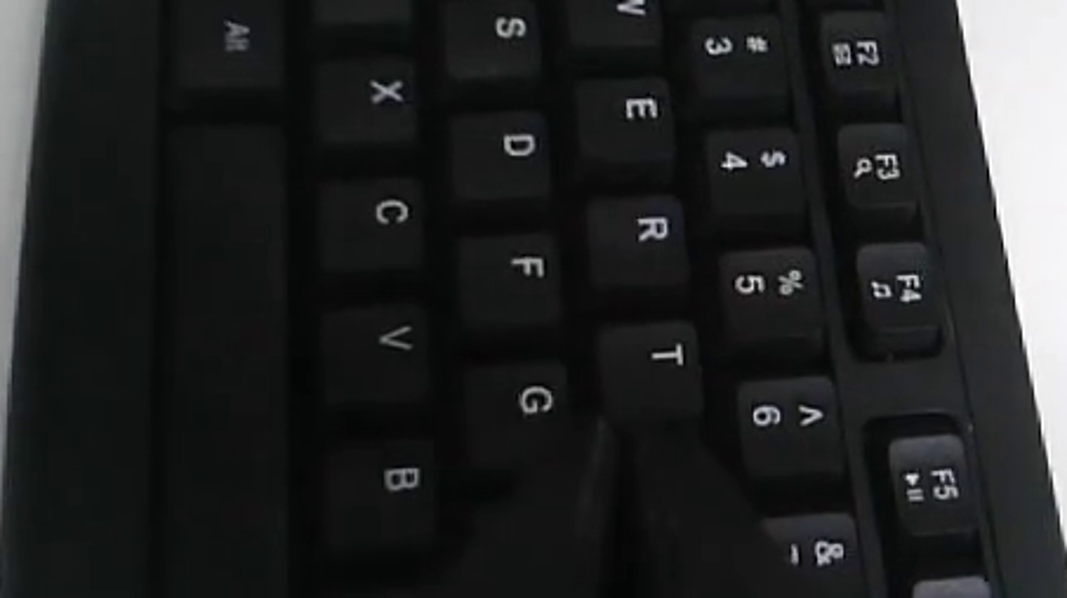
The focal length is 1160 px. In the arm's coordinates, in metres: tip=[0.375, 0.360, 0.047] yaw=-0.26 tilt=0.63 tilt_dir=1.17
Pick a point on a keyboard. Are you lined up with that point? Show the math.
Keyboard: pixel (505, 78)
Where the gripper would land if lowered vertically: (582, 555)
Gap right in the image ~ -0.013 m
Gap up in the image ~ 0.068 m
Image right, in the arm's axes = (cos(yaw), sin(yaw)) = (cos(-0.26), sin(-0.26)) = (0.966, -0.257)
Image up, in the arm's axes = (-sin(yaw), cos(yaw)) = (0.257, 0.966)
Move = gap right * image right + gap up * image up = -0.013 * (0.966, -0.257) + 0.068 * (0.257, 0.966) = (0.005, 0.069) m
New position = tip + move = (0.375, 0.360) + (0.005, 0.069) = (0.380, 0.429) m
Length of the move = sqrt(0.005**2 + 0.069**2) = 0.069 m
Lined up (within 0.02 m)? 0.069 >= 0.02, so no
